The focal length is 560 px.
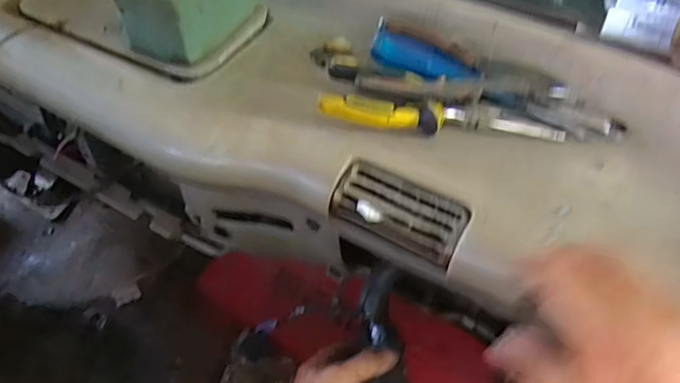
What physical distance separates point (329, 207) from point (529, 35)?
0.23 meters

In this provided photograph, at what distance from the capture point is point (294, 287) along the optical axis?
3.089ft

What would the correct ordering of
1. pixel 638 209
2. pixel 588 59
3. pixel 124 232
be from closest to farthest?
pixel 638 209
pixel 588 59
pixel 124 232

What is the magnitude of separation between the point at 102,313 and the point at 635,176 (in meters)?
0.86

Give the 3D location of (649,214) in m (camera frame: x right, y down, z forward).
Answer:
(0.223, 0.018, 0.428)

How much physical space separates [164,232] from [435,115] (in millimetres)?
406

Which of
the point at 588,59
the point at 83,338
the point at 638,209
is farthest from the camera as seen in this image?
the point at 83,338

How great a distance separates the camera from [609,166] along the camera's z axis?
451 mm

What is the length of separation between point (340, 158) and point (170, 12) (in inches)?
8.09

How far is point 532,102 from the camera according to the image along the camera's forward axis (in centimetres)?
47.4

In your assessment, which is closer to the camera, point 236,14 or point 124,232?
point 236,14

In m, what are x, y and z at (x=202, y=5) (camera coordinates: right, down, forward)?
(-0.129, -0.171, 0.512)

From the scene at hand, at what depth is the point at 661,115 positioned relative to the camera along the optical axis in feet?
1.51

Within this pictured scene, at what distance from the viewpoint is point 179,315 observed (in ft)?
3.19

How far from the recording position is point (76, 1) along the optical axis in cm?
58.0

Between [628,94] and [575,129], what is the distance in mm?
52

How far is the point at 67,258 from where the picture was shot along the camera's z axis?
1.09 metres

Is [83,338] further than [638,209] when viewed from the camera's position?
Yes

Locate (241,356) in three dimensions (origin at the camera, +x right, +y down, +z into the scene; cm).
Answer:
(-17.2, 28.4, 92.9)

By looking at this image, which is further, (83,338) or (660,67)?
(83,338)

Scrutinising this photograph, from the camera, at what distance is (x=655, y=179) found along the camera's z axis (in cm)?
44.4

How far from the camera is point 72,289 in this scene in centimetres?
103.4

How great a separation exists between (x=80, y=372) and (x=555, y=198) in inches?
29.43
